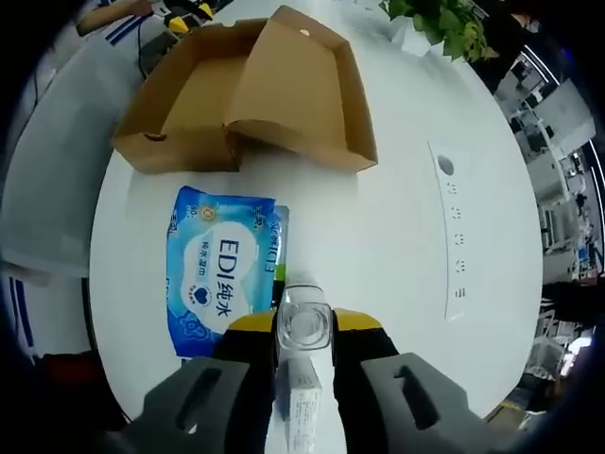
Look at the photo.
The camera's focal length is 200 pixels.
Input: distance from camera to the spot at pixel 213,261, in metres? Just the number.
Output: 0.171
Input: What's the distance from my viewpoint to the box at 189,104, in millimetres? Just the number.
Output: 245
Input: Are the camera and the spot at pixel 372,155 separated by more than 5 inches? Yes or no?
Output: Yes
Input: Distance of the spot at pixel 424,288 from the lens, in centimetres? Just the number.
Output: 22.0
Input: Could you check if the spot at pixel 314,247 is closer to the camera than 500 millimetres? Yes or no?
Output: Yes
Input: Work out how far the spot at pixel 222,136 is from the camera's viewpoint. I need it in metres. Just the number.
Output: 0.156
